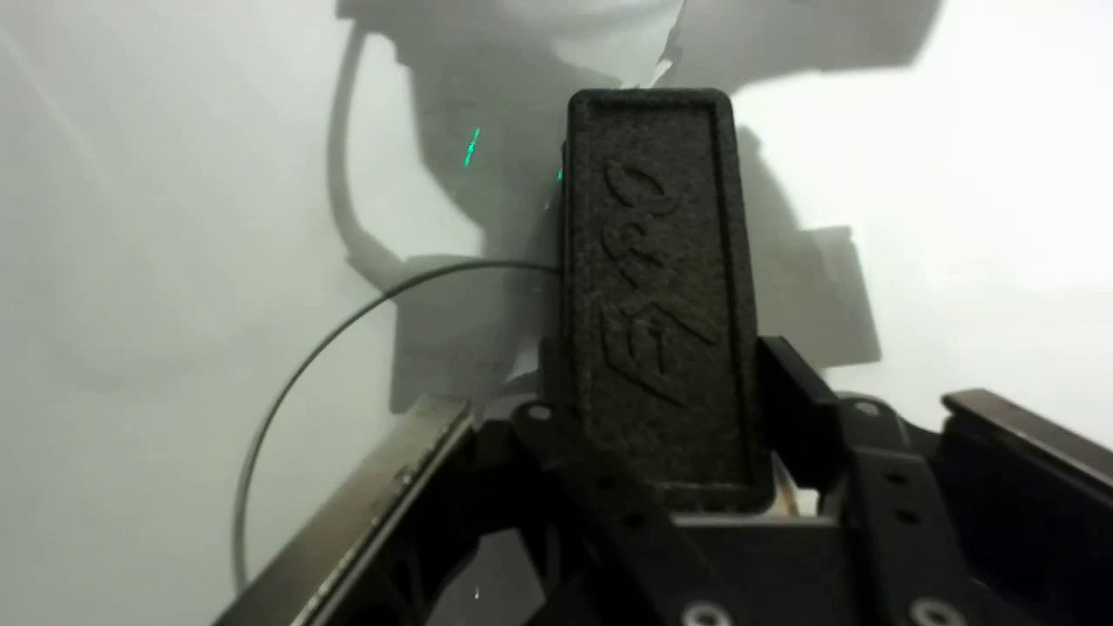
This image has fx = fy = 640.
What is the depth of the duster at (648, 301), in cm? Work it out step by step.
Actual size: about 4.8 cm
Endpoints: (562, 308), (753, 293)
Size in the image = sqrt((753 - 562)^2 + (308 - 293)^2) = 192 px
Depth = focal length * actual size / size in the image = 640 * 4.8 / 192 = 16.0 cm
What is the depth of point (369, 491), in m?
0.098
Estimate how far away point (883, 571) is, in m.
0.076
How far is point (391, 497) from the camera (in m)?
0.097
